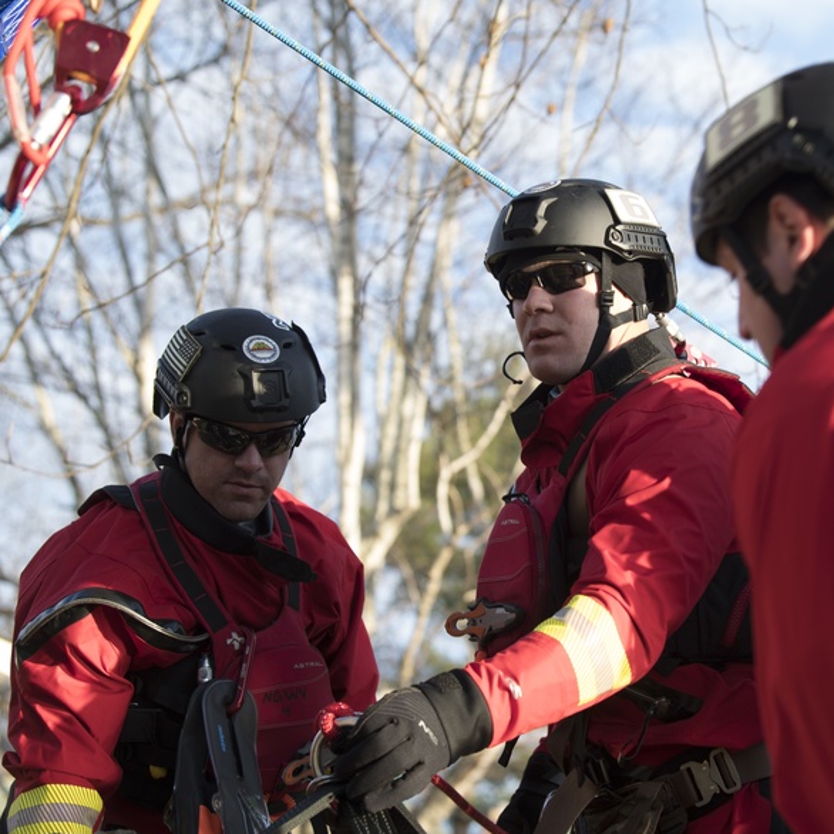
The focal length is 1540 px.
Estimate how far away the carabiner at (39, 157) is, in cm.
299.2
